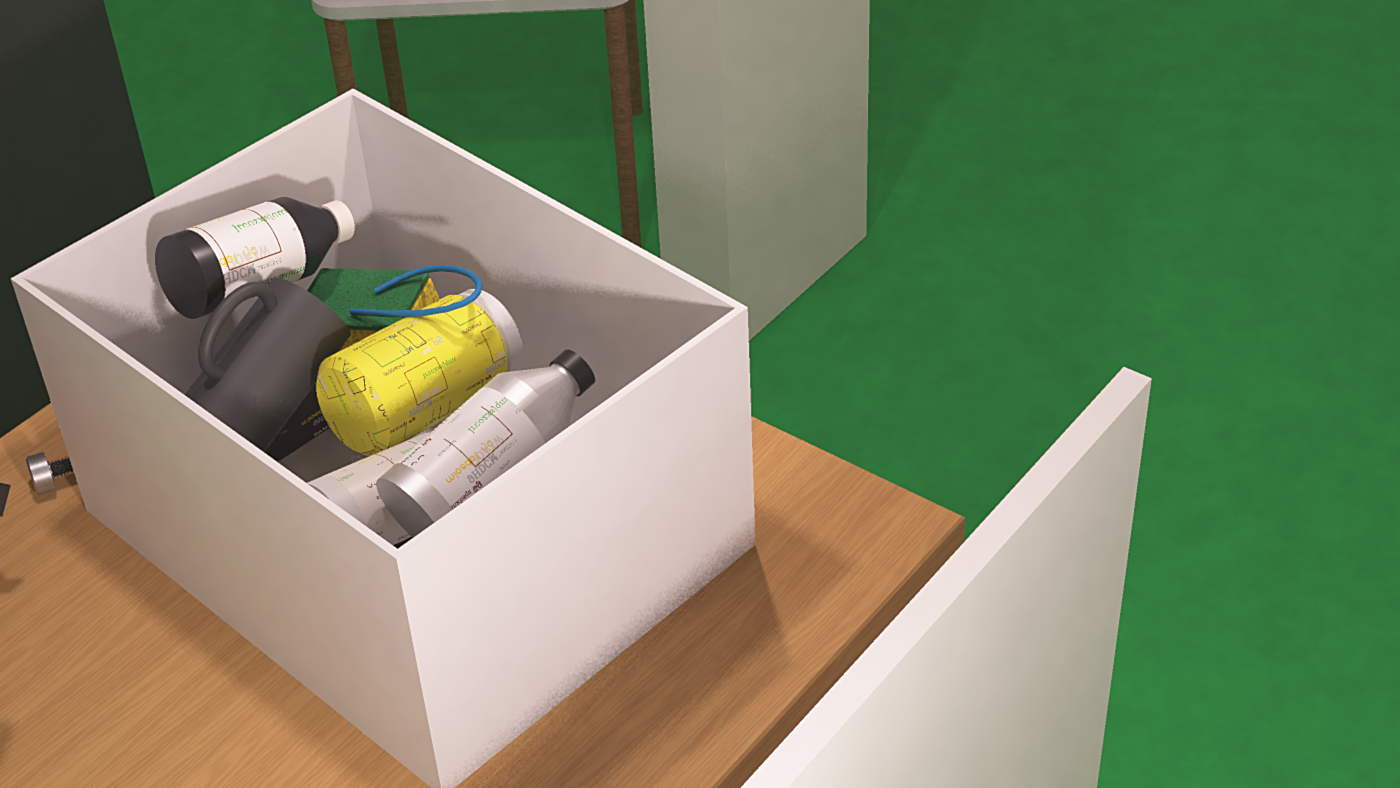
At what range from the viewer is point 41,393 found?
2.018 m

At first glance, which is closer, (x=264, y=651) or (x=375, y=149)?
(x=264, y=651)

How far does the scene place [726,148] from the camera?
273.1cm

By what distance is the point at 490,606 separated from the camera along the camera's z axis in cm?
130.8

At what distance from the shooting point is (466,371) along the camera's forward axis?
1453 millimetres

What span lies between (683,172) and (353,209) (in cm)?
120.2

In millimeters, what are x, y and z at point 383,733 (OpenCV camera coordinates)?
(-206, 221, 1379)

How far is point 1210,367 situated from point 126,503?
1791mm

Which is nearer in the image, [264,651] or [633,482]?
[633,482]

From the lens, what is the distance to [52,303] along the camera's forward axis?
140.7 centimetres

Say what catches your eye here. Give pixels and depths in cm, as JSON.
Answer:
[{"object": "bottle", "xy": [483, 440], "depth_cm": 134.9}]

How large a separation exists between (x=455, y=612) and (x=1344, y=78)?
8.294 ft

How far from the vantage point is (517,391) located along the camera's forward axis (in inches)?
53.87

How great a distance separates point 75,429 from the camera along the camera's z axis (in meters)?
1.497

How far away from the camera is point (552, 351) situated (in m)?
1.570

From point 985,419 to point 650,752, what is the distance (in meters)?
1.534

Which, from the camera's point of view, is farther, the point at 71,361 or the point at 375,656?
the point at 71,361

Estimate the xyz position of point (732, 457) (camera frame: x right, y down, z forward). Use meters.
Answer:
(0.022, 0.043, 1.444)
